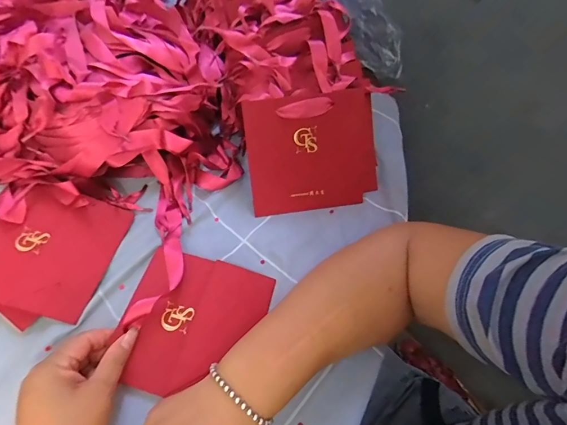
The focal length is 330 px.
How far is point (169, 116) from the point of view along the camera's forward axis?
0.396 metres

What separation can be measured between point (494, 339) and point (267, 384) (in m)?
0.165

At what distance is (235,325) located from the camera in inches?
13.54

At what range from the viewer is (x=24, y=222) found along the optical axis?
0.364m

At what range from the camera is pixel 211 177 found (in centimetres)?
42.3

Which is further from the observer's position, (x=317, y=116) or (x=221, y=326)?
(x=317, y=116)

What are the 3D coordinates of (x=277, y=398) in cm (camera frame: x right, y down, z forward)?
(-0.5, 14.4, 25.6)

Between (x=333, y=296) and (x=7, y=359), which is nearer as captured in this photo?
(x=333, y=296)

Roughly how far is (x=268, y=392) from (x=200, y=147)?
316mm

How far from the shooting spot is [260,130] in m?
0.389

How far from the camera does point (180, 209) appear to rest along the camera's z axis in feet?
1.333

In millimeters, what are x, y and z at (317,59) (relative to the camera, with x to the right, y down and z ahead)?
(39, -179, 390)

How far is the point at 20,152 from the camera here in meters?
0.405

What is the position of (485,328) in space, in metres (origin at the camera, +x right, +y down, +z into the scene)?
(0.140, 0.081, 0.239)

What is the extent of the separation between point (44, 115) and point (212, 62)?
23.5 cm

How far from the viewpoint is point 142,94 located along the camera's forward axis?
1.286ft

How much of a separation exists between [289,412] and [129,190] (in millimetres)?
325

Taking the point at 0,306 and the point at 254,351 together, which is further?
the point at 0,306

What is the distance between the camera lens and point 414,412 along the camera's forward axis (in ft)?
1.486

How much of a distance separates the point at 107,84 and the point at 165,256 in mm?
215

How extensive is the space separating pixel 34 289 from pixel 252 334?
24.9cm

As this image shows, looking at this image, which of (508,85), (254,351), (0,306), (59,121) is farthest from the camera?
(508,85)

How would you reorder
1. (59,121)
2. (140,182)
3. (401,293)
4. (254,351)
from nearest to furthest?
1. (254,351)
2. (401,293)
3. (59,121)
4. (140,182)
